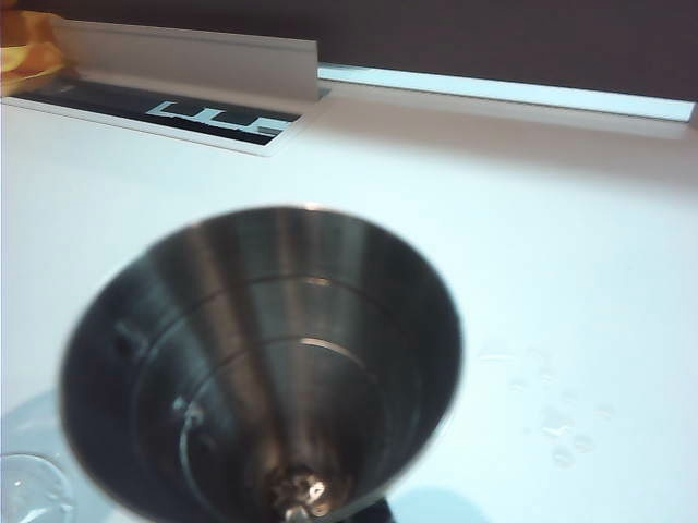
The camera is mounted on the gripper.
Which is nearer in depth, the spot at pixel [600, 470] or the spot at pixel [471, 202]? the spot at pixel [600, 470]
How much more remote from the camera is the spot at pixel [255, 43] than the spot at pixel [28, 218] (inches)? 4.3 inches
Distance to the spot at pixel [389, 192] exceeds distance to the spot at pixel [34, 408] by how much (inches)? 4.6 inches
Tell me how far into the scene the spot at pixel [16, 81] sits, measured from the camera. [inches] 21.9 inches
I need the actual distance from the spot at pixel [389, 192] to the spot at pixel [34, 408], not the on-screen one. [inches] 9.5 inches
